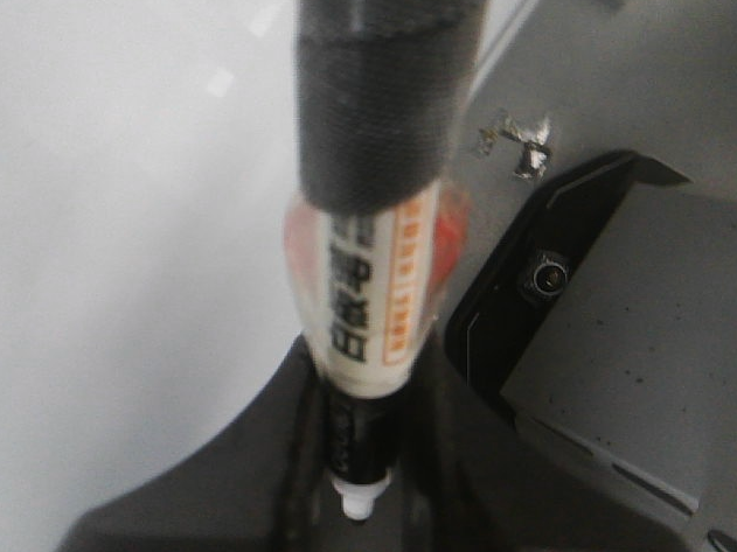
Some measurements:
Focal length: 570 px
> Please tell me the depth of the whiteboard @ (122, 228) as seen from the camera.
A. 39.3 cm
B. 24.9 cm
B.
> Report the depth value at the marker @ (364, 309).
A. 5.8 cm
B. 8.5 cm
B.
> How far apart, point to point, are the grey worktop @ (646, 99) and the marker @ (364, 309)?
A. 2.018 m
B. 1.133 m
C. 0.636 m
B.
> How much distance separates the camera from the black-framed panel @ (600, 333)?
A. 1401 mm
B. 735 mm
B.
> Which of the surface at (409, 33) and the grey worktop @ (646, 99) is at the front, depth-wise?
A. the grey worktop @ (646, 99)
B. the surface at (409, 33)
B.
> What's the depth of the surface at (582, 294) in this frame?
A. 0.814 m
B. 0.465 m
A.
